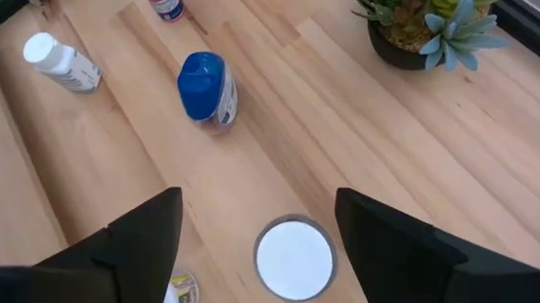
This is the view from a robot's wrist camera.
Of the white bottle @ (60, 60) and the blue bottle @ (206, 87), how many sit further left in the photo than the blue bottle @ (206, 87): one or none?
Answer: one
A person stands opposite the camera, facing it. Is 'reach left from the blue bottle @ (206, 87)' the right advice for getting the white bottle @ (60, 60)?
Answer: no
